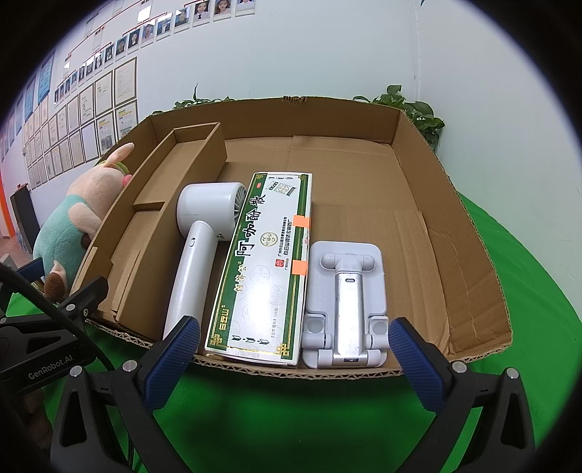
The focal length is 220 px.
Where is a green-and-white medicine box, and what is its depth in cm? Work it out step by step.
Pixel: (262, 269)
Edges: (225, 262), (306, 270)
Size in the image = √((306 − 225)² + (270 − 262)²) = 81 px
True size ≈ 5.8 cm
Distance from the camera = focal length × true size ÷ size in the image = 220 × 5.8 ÷ 81 = 15.8 cm
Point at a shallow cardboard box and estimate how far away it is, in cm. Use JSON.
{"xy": [451, 204], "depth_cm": 16.7}
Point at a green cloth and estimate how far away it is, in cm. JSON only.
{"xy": [291, 418], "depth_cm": 11.5}
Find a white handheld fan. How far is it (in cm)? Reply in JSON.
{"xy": [196, 247], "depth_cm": 16.5}
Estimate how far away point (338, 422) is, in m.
0.111
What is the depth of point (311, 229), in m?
0.218
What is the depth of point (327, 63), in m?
0.810
